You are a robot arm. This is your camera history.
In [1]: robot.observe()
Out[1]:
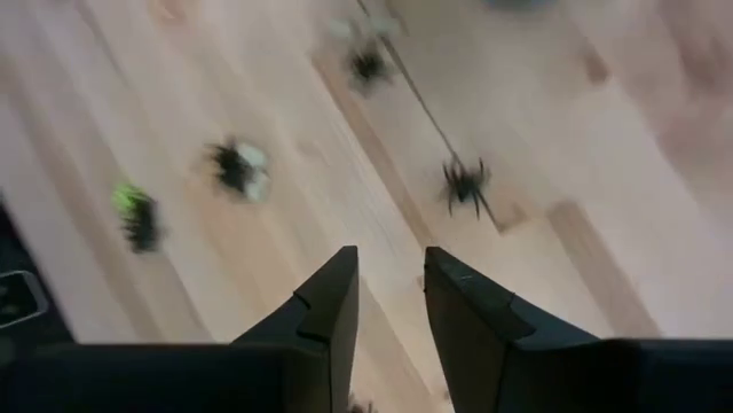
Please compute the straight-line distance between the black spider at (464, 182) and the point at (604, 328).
10.8 centimeters
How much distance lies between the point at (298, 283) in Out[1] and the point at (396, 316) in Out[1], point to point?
7.0 centimeters
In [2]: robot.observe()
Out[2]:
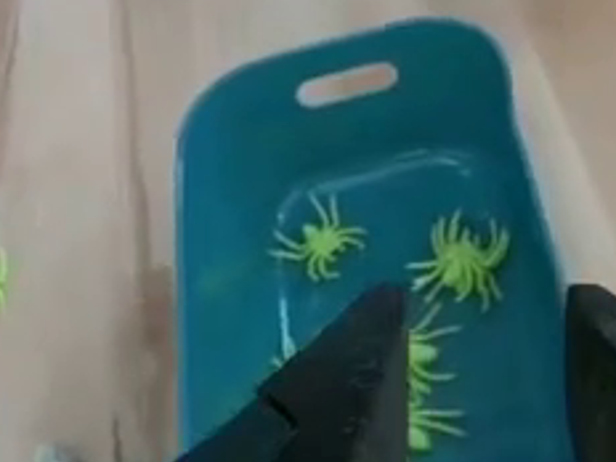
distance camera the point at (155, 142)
35.6 centimeters
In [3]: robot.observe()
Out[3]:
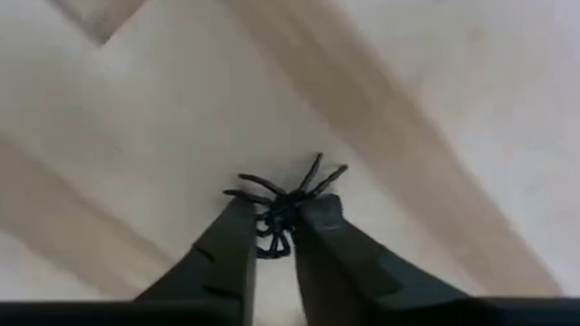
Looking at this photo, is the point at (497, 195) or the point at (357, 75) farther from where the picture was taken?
The point at (497, 195)
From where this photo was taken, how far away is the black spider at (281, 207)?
10.8 centimeters
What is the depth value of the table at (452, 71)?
10.1 centimeters
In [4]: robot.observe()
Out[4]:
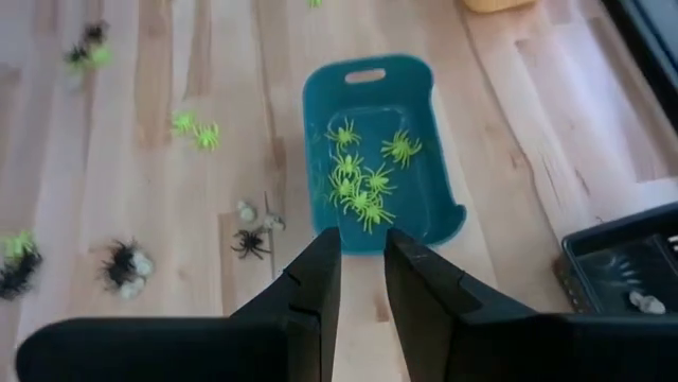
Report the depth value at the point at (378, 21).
36.2 centimeters
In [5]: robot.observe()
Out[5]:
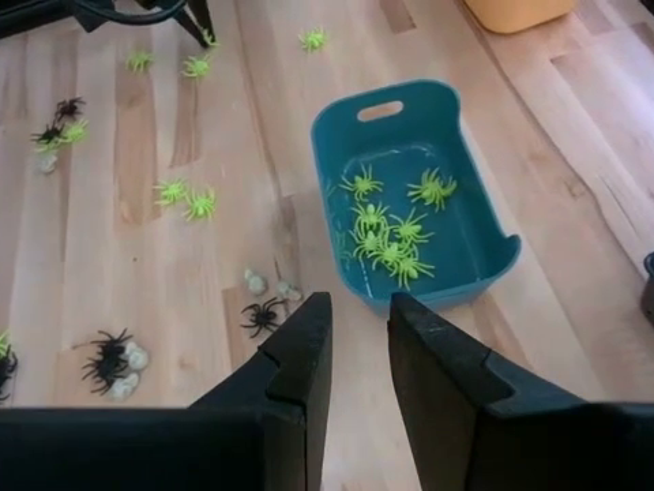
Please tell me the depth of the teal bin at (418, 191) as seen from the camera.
32.6 centimeters
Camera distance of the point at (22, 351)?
33.5 centimeters
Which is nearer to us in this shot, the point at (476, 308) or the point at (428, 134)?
The point at (476, 308)
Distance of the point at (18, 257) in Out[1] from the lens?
33.3 centimeters
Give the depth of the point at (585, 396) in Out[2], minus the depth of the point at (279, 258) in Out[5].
-23.8 centimeters
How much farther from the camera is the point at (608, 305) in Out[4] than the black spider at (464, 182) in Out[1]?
3.8 centimeters
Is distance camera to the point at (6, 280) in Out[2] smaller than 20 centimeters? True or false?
False
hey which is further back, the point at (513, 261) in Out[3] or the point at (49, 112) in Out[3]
The point at (513, 261) in Out[3]
